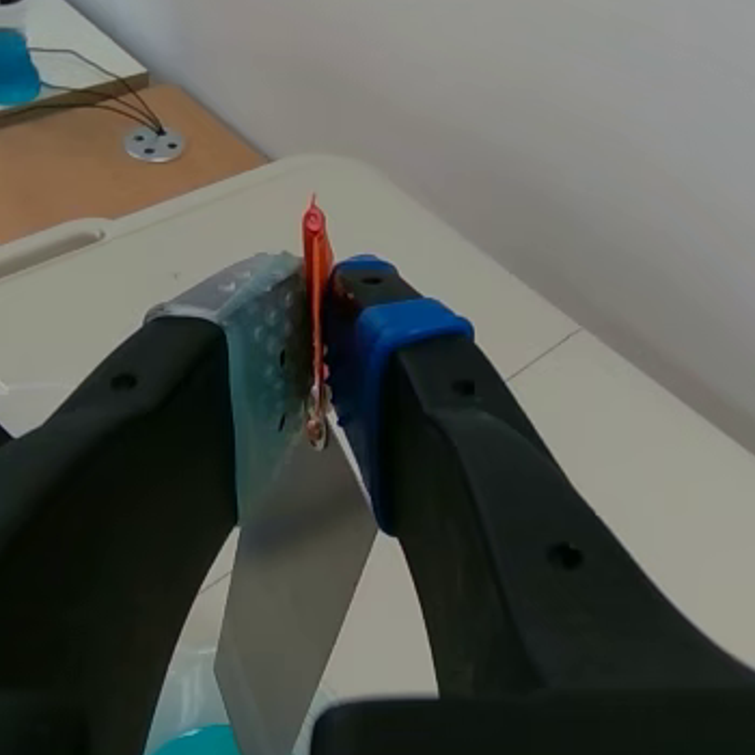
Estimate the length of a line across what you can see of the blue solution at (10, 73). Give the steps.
Physical size: about 9.5 cm
Endpoints: (10, 29), (10, 104)
Apparent size = 104 - 29 = 75 px
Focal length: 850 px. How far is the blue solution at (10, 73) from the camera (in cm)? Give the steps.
Depth = focal length * physical size / apparent size = 850 * 9.5 / 75 = 107.7 cm
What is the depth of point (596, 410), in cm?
54.1
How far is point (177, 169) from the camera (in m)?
1.018
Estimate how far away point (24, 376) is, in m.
0.490
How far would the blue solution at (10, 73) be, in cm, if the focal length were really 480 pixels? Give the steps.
Depth = focal length * physical size / apparent size = 480 * 9.5 / 75 = 60.8 cm
